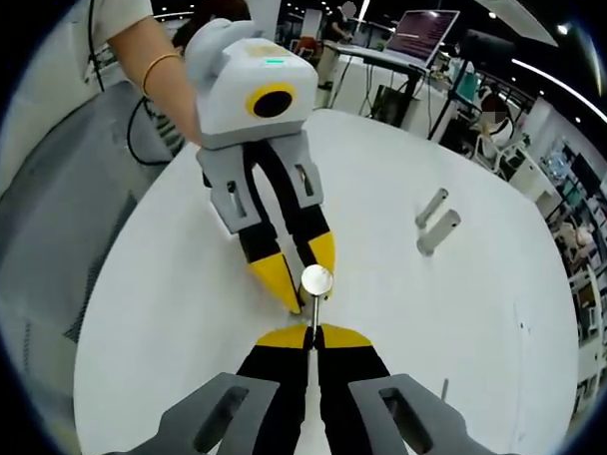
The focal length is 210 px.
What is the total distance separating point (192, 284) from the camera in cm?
16.9

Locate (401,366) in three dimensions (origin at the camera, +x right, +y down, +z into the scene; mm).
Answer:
(88, 125, 146)

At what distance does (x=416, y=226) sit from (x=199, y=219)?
0.880 feet

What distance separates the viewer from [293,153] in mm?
150

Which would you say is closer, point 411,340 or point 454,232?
point 411,340

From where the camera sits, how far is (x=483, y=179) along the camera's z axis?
1.363 ft

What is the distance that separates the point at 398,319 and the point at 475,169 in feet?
1.77

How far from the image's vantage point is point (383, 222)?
0.816 feet

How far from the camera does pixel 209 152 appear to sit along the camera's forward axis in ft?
0.41

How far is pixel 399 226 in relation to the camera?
0.25 metres

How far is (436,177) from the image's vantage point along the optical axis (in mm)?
346

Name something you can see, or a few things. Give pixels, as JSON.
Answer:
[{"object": "thin cotter pin", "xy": [316, 310]}]

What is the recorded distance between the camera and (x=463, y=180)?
14.66 inches

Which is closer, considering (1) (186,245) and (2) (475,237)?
(1) (186,245)

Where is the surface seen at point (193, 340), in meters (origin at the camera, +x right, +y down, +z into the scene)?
(-0.092, 0.093, 0.139)

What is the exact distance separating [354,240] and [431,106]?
191.5 cm

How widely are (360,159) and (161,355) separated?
37.0cm

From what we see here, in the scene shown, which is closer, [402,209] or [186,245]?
[186,245]
